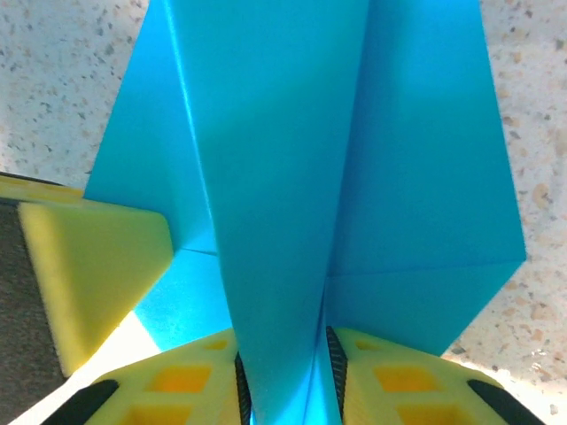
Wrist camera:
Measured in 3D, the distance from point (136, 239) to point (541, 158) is 0.099 m.
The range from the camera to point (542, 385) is 0.090 m.
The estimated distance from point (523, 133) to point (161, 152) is 0.090 m.
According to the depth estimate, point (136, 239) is 0.084 m from the camera.
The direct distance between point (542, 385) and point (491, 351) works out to 0.014 m.
